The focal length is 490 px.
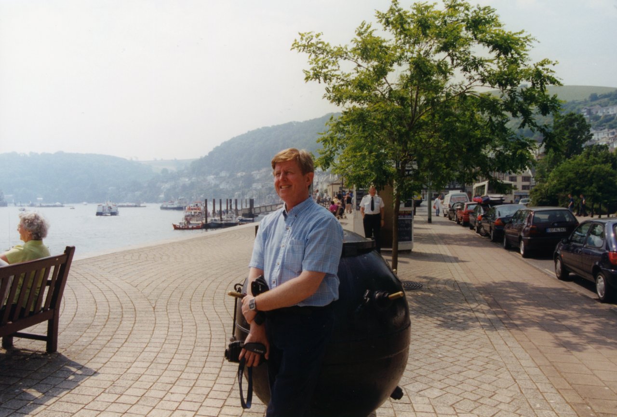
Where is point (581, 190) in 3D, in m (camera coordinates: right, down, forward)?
(29.28, -1.89, 52.34)

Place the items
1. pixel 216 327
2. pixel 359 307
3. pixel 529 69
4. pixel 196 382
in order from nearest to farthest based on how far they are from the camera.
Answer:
1. pixel 359 307
2. pixel 196 382
3. pixel 216 327
4. pixel 529 69

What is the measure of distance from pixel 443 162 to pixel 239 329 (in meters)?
7.31

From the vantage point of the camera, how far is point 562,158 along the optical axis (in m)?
11.1

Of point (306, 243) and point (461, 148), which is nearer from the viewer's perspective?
point (306, 243)

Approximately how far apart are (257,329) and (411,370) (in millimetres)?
2834

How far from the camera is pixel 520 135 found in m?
9.88

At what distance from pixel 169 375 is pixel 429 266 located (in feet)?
29.6

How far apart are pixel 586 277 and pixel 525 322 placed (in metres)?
3.06

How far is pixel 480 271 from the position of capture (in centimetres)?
1201

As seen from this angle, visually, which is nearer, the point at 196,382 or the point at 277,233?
the point at 277,233

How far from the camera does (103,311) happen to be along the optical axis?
668 centimetres

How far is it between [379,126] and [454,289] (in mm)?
3428

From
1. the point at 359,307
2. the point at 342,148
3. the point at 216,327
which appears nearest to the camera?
the point at 359,307

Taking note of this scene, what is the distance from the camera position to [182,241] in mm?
16062

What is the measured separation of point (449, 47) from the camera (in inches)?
352

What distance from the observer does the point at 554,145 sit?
374 inches

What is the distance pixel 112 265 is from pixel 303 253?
8.90 meters

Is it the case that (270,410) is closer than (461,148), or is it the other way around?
(270,410)

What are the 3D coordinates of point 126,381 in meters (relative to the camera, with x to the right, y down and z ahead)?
(-1.61, 1.53, 4.31)

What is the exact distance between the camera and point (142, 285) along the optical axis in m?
8.52

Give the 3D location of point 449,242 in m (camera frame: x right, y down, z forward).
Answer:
(5.61, 1.34, 19.47)

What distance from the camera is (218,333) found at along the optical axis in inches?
231
